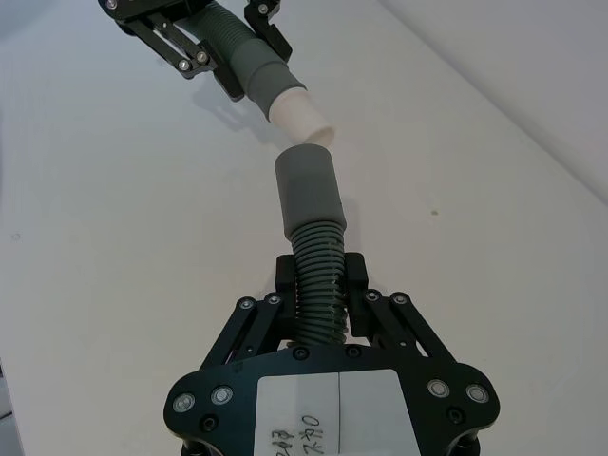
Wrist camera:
**Question:** Point to the white table.
**Answer:** x=94, y=285

